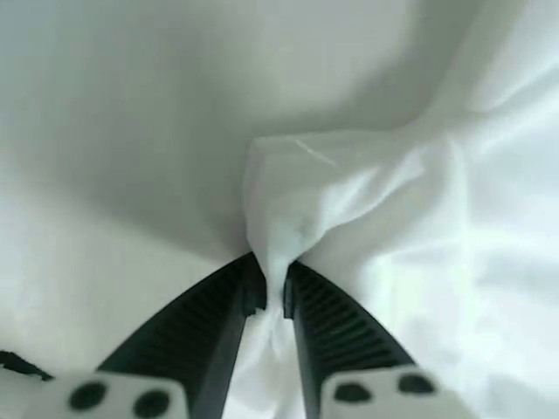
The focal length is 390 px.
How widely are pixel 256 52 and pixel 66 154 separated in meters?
0.057

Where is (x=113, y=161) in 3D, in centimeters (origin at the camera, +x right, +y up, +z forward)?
(-4.5, 1.2, 10.1)

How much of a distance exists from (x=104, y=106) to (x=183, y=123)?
19mm

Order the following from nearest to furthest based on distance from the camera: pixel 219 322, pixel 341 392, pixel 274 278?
pixel 341 392
pixel 219 322
pixel 274 278

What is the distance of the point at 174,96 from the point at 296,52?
0.096 ft

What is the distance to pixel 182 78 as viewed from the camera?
8.7 cm

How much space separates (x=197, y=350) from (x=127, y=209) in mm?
46

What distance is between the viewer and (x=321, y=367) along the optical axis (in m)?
0.085

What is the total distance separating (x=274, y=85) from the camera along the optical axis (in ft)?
0.286

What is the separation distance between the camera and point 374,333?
0.308 feet

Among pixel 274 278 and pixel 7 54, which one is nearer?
pixel 7 54

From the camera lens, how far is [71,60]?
0.290ft

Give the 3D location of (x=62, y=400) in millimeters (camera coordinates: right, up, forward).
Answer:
(-40, -33, 69)

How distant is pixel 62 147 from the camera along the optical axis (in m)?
0.101

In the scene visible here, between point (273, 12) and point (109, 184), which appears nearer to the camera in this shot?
point (273, 12)

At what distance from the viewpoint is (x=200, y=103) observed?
0.090 m

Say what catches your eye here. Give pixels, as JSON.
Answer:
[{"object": "white shirt", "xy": [367, 200]}]

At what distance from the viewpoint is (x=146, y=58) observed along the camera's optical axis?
0.085 meters
